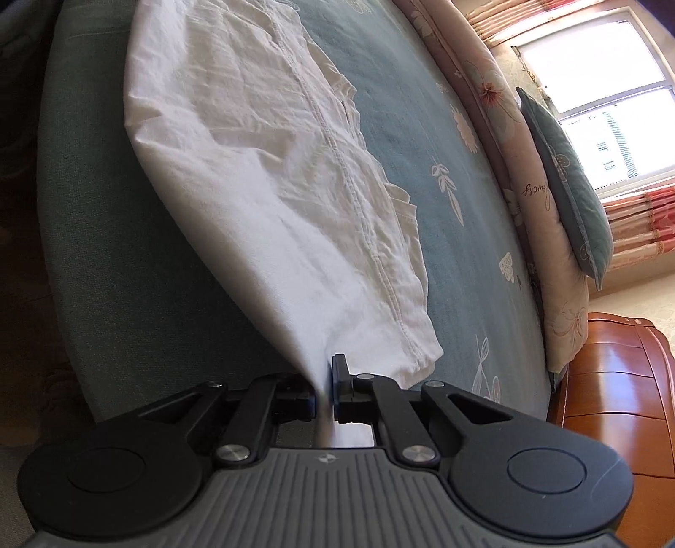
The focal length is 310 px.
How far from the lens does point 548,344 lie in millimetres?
804

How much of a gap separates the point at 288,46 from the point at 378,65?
233 millimetres

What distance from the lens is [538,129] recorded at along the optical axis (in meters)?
0.758

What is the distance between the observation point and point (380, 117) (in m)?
0.374

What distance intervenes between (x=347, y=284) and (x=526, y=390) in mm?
620

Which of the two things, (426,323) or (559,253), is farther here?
(559,253)

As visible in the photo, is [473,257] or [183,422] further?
[473,257]

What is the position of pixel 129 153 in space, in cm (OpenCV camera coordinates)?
(-12.4, -8.6, 15.7)

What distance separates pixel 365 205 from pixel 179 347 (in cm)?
20.2

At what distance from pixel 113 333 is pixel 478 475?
6.68 inches

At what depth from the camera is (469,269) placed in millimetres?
451

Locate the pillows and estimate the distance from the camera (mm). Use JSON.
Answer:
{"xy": [561, 190], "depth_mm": 750}

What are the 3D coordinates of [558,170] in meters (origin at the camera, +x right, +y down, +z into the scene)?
(0.739, -0.381, 0.745)

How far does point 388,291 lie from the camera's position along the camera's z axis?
277 mm

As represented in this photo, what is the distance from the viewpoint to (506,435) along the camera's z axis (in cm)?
5.7

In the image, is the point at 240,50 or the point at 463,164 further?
the point at 463,164

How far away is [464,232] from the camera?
472 millimetres

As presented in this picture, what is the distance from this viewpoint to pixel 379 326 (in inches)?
9.94
